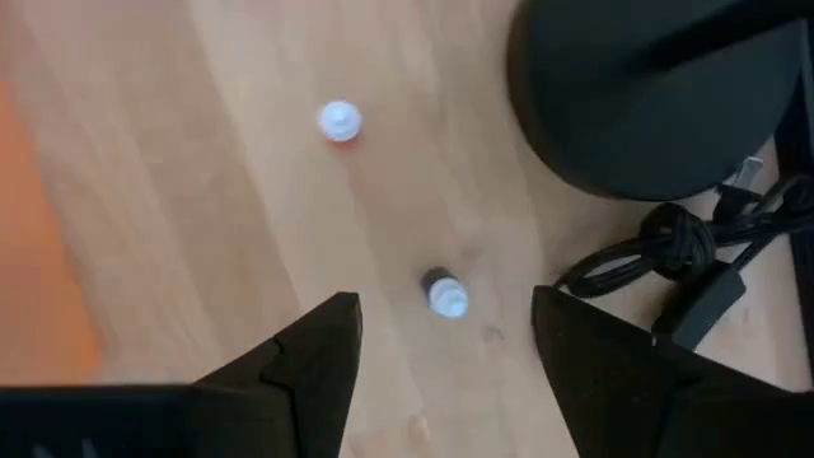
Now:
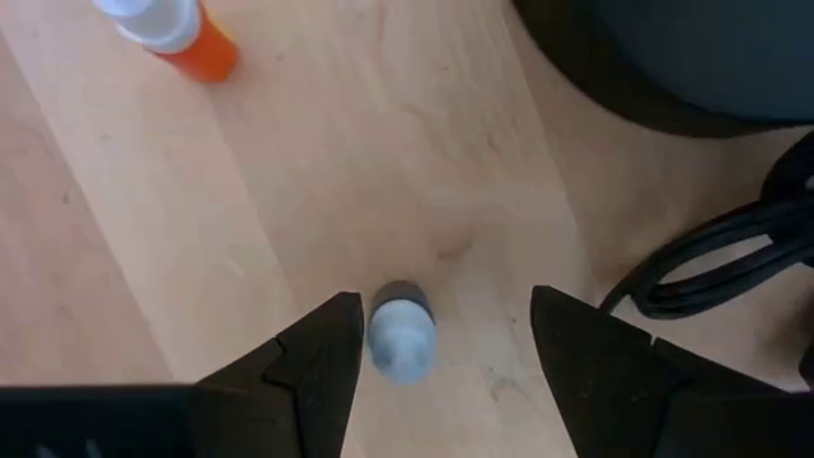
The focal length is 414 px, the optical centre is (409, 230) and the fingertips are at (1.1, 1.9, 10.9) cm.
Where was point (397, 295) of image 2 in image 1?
[444, 275]
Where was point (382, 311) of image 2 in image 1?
[437, 283]
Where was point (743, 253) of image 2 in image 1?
[626, 262]
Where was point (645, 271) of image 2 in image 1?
[576, 270]
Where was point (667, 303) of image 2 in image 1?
[585, 288]
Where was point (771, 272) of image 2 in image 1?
[639, 273]
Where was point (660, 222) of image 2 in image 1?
[585, 242]
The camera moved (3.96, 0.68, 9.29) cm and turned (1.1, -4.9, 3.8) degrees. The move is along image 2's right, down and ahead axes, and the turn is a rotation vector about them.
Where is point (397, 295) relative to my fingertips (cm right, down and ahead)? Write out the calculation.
Same point in image 1: (444, 275)
Lens distortion: small
With the camera's turn undone = (444, 275) rotated by (-1.1, 4.9, -3.8) degrees = (483, 280)
Parallax in x = 483 − 397 = 86 px
Pixels from centre = 483 − 409 = 74 px
Depth = (focal length × move right − pixels from centre × move ahead) ÷ parallax = (414 × 3.96 − 74 × 9.29) ÷ 86 = (1639.44 − 687.46) ÷ 86 = 951.98 ÷ 86 = 11.1 cm
Right of the camera = (x − centre x) × depth ÷ focal length = (397 − 409) × 11.1 ÷ 414 = -0.3 cm
Down from the camera = (y − centre y) × depth ÷ focal length = (295 − 230) × 11.1 ÷ 414 = 1.7 cm
From the fingertips = (right, down, depth) − fingertips = (-0.3, 1.7, 11.1) − (1.1, 1.9, 10.9) = (-1.4, -0.2, 0.2) cm
Between the fingers? yes
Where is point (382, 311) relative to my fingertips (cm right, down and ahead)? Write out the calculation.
Same point in image 1: (437, 283)
Lens distortion: small
With the camera's turn undone = (437, 283) rotated by (-1.1, 4.9, -3.8) degrees = (477, 288)
Parallax in x = 477 − 382 = 95 px
Pixels from centre = 477 − 409 = 68 px
Depth = (focal length × move right − pixels from centre × move ahead) ÷ parallax = (414 × 3.96 − 68 × 9.29) ÷ 95 = (1639.44 − 631.72) ÷ 95 = 1007.72 ÷ 95 = 10.6 cm
Right of the camera = (x − centre x) × depth ÷ focal length = (382 − 409) × 10.6 ÷ 414 = -0.7 cm
Down from the camera = (y − centre y) × depth ÷ focal length = (311 − 230) × 10.6 ÷ 414 = 2.1 cm
From the fingertips = (right, down, depth) − fingertips = (-0.7, 2.1, 10.6) − (1.1, 1.9, 10.9) = (-1.8, 0.2, -0.3) cm
Between the fingers? yes
